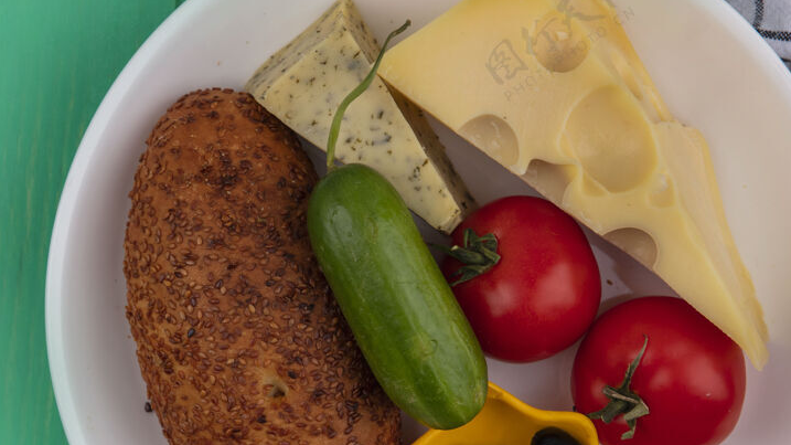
Taking its longest dimension, the triangular cheese wedge at (583, 126) measures about one hundred fifty-two millimetres.
Lengthwise, the green cucumber at (394, 297) comes in at around eighty-six millimetres.
Edge to edge, the green cucumber at (394, 297) spans thirty-two millimetres.
